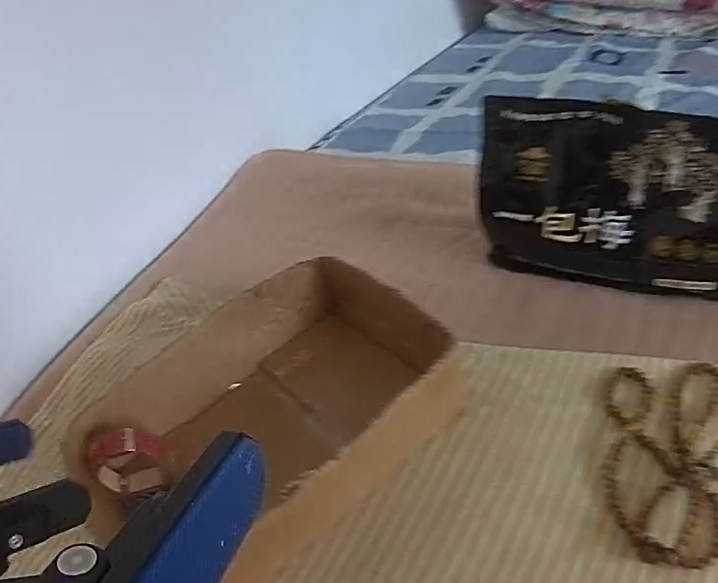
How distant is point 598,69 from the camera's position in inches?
33.93

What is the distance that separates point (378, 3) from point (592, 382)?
0.793 metres

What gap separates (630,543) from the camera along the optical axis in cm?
28.8

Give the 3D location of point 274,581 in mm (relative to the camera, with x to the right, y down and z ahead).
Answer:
(-60, 175, 335)

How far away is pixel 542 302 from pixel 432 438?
0.155 m

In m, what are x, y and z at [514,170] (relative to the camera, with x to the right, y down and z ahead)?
(0.124, -0.098, 0.462)

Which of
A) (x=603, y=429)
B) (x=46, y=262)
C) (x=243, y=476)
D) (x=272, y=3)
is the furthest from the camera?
(x=272, y=3)

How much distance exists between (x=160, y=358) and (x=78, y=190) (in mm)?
270

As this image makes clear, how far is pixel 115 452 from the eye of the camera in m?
0.369

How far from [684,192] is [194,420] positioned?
0.413 metres

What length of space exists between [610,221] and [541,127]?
3.62 inches

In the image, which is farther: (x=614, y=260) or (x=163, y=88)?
(x=163, y=88)

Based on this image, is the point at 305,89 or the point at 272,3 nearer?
the point at 272,3

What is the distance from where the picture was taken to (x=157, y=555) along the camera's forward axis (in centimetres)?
7.9

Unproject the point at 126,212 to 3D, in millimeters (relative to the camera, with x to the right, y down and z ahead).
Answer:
(-271, -85, 648)

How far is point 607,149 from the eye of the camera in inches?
16.25

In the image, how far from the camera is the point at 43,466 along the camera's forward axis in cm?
46.1

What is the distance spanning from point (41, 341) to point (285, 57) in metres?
0.499

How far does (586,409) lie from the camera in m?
0.369

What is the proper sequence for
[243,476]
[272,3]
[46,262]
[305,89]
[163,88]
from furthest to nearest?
[305,89]
[272,3]
[163,88]
[46,262]
[243,476]

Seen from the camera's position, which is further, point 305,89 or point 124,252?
point 305,89

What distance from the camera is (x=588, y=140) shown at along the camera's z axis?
419 mm

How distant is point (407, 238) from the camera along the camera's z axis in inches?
22.98
